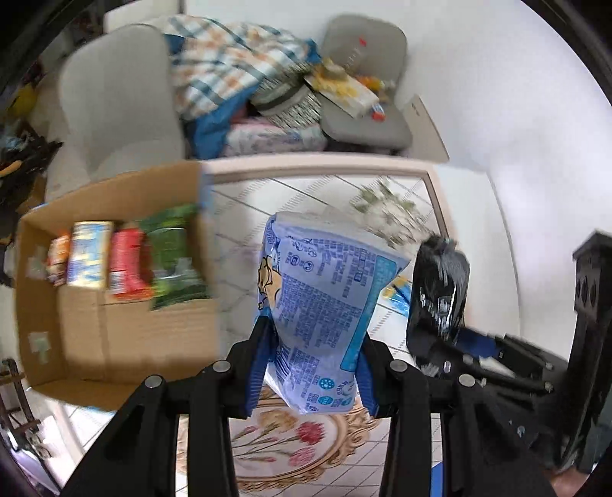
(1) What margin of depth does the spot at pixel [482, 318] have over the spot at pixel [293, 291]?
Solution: 31.6 centimeters
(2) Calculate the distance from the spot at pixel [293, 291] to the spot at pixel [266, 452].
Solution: 33.3 centimeters
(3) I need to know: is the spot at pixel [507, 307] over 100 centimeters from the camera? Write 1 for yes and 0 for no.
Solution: 0
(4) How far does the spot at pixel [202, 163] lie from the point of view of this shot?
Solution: 21.2 centimeters
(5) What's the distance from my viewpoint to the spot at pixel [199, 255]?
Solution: 28.9 centimeters
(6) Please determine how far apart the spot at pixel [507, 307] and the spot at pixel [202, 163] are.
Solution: 70.0 centimeters
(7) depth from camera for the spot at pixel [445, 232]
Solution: 40.8 centimeters
